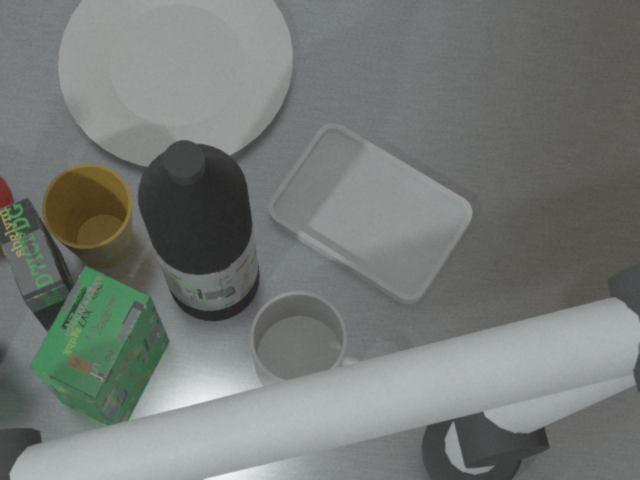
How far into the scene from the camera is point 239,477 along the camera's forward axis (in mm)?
1260

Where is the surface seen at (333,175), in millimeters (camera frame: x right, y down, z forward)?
(13, -63, 1347)

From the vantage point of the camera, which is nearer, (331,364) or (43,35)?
(331,364)

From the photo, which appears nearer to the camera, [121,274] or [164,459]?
[164,459]

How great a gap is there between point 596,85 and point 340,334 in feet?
1.228

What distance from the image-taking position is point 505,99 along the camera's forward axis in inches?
54.16

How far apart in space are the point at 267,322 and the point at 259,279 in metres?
0.057

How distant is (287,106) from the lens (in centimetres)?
137.3

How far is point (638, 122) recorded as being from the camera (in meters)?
1.368

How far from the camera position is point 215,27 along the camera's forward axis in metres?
1.395

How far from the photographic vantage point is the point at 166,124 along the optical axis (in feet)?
4.471

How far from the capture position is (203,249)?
1.093 meters

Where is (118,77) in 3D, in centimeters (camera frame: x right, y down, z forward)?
(-20.2, -16.3, 137.8)

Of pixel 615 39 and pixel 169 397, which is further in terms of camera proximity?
pixel 615 39

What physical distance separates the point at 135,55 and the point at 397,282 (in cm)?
35.2

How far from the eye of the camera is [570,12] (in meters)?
1.406

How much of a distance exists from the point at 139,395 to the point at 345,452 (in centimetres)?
19.7
